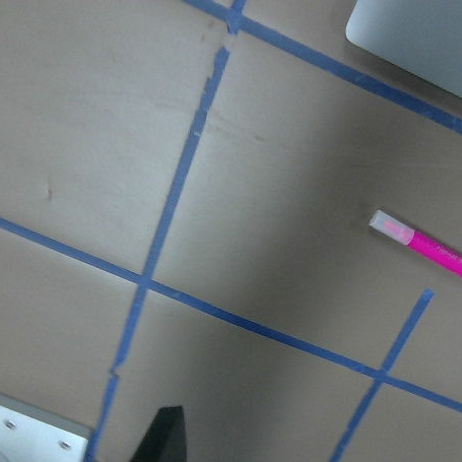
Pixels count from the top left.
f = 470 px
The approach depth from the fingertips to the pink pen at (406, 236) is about 0.25 meters.
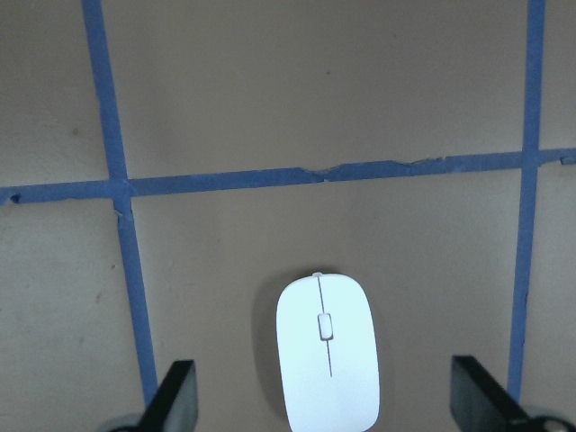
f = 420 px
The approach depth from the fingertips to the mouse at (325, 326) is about 0.08 meters.
